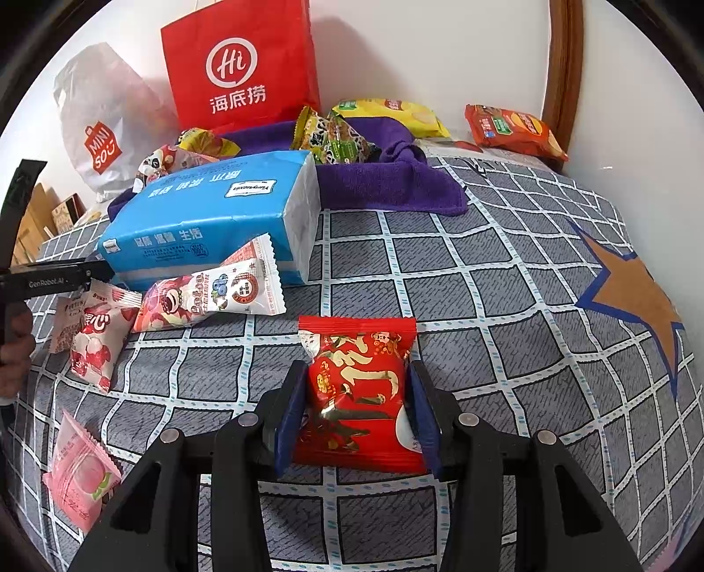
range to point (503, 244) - 0.174 meters
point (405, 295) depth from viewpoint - 0.151 meters
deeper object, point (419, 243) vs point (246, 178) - Point (419, 243)
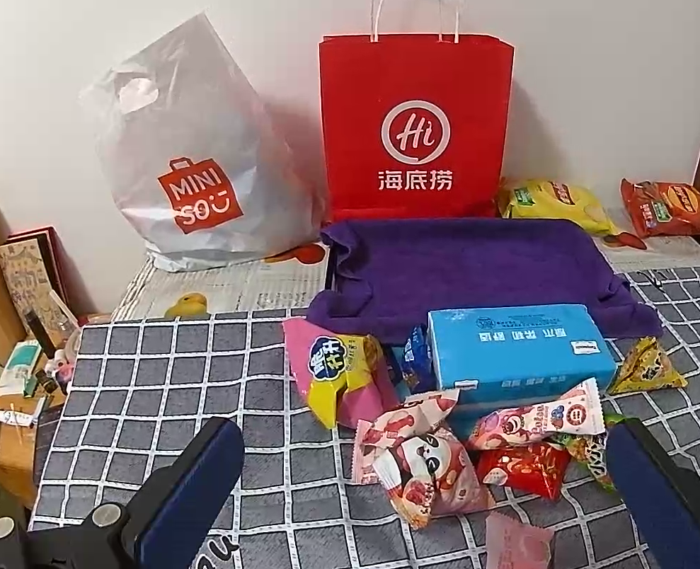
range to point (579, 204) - 0.582 meters
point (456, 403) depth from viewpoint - 0.332 meters
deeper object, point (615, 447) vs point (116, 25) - Point (116, 25)
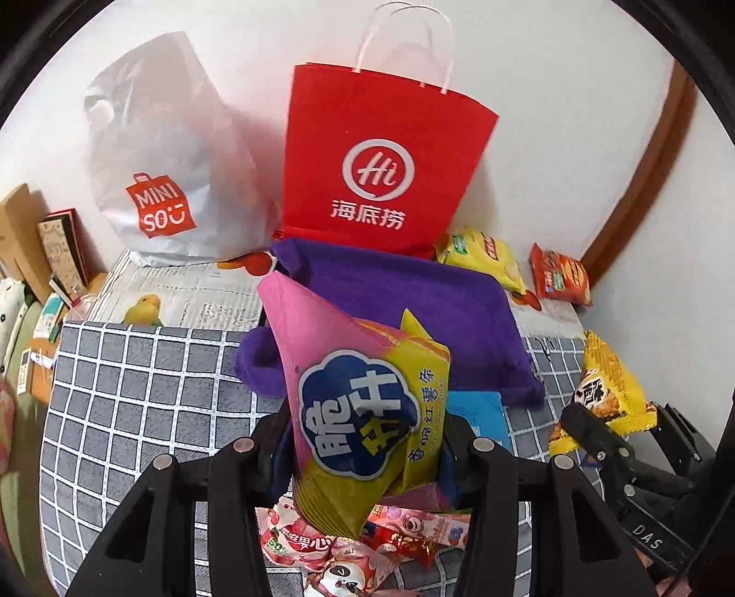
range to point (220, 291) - 0.336 meters
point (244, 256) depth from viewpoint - 0.385 meters
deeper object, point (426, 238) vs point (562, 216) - Point (562, 216)
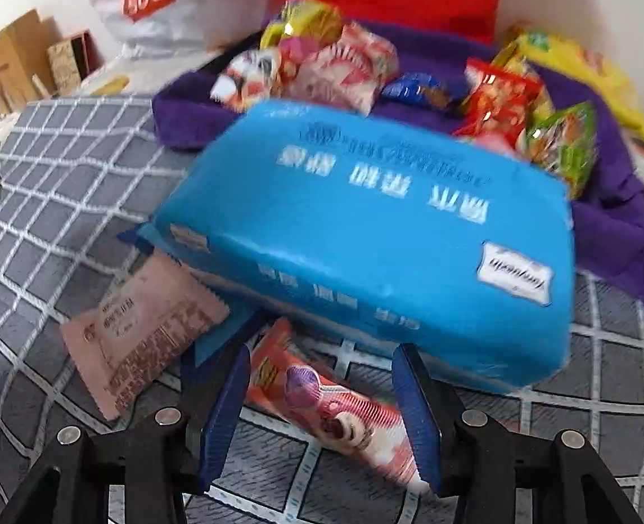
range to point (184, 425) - 0.073 meters
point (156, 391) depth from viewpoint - 0.137 meters
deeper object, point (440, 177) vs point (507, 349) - Point (440, 177)
